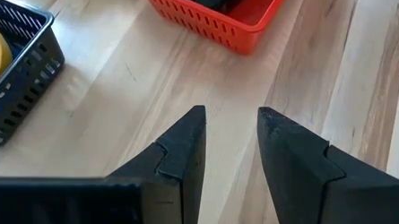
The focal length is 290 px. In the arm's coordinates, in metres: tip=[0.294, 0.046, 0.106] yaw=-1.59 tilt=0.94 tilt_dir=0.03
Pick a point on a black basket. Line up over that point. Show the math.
Black basket: at (25, 81)
Going straight down, the gripper lands at: (230, 187)
Gap right in the picture ≈ -0.146 m
Gap up in the picture ≈ 0.067 m
Picture right, in the arm's axes = (cos(yaw), sin(yaw)) = (cos(-1.59), sin(-1.59)) = (-0.019, -1.000)
Picture up, in the arm's axes = (-sin(yaw), cos(yaw)) = (1.000, -0.019)
Move = gap right × picture right + gap up × picture up = -0.146 × (-0.019, -1.000) + 0.067 × (1.000, -0.019) = (0.070, 0.145) m
Goal = tip + move = (0.294, 0.046) + (0.070, 0.145) = (0.364, 0.191) m
Length of the move = √(0.070² + 0.145²) = 0.161 m
Already lined up (within 0.02 m)? 0.161 ≥ 0.02, so no
